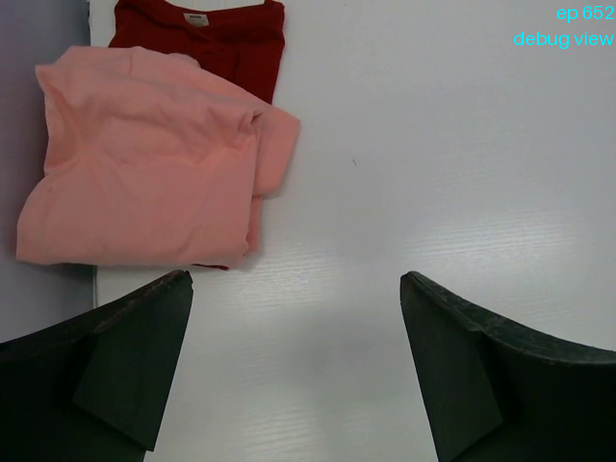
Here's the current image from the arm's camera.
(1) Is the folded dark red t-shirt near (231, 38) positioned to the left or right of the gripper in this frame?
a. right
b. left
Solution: b
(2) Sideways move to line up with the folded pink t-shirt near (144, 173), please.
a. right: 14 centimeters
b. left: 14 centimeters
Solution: b
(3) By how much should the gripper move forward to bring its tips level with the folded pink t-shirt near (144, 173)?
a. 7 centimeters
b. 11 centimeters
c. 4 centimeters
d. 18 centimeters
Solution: d
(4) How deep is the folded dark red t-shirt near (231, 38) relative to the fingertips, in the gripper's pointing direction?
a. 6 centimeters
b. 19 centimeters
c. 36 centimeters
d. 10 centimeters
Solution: c
